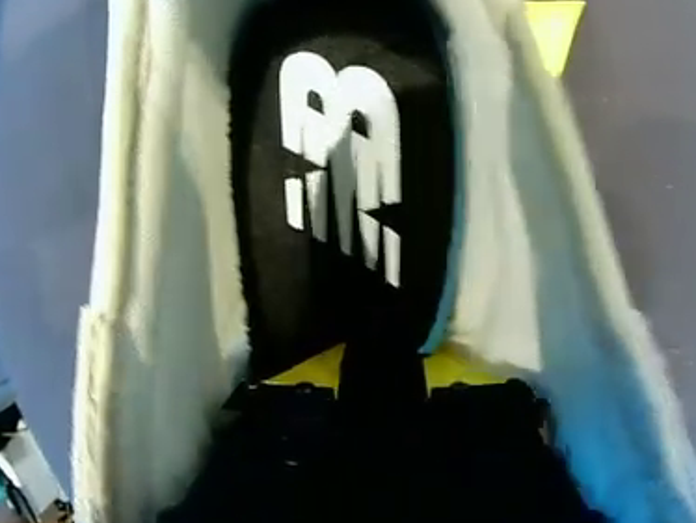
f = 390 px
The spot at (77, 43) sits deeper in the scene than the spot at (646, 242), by 0.041 m.
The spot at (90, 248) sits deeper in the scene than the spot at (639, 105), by 0.065 m.
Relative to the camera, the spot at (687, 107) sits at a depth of 0.097 m.
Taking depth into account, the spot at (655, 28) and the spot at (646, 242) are 0.083 m apart.
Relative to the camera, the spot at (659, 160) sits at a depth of 0.104 m.
